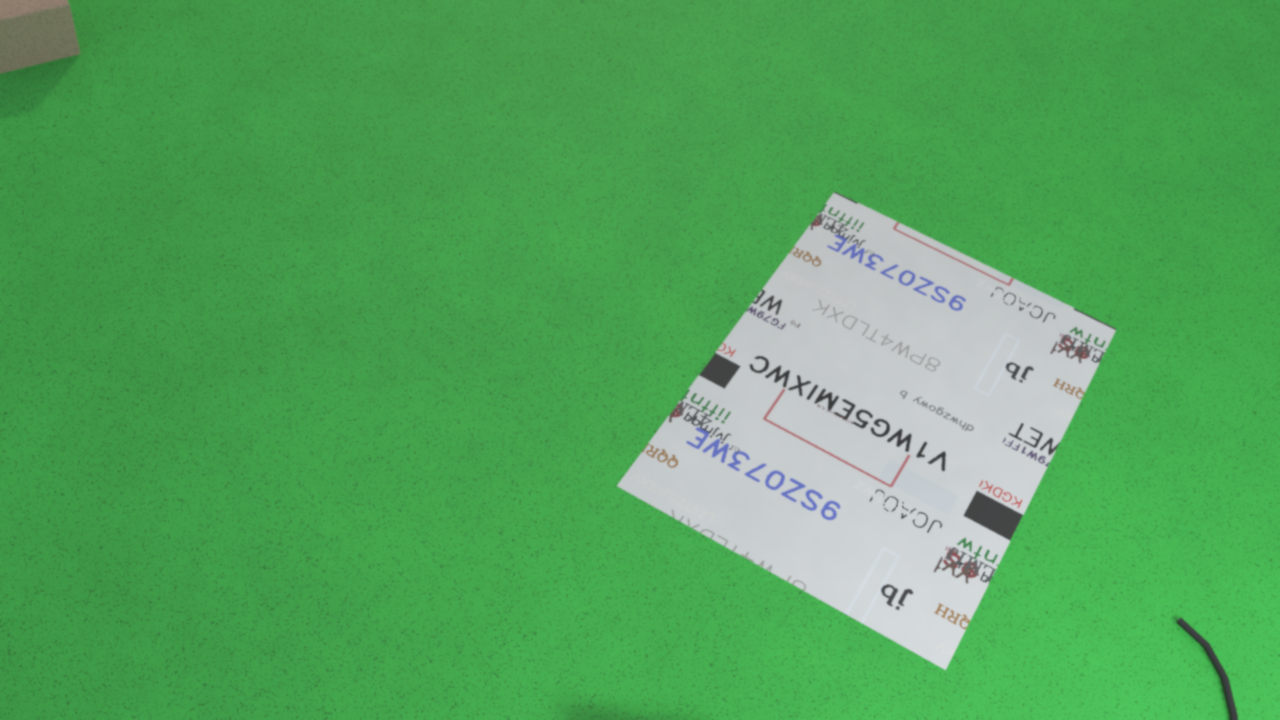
Seen from the camera, pixel (384, 26) lies at a depth of 109 cm.
The distance from the camera to pixel (885, 225) is 103 cm.
The camera's distance to pixel (1222, 98) comes out to 116 cm.
Pixel (825, 219) sits 102 cm from the camera.
The camera depth at pixel (942, 506) is 89 cm.
Straight-line distance, pixel (942, 506) to pixel (825, 219): 23 cm.
The range from the camera to pixel (246, 386) is 88 cm.
Measured from the camera, pixel (925, 596) is 85 cm away.
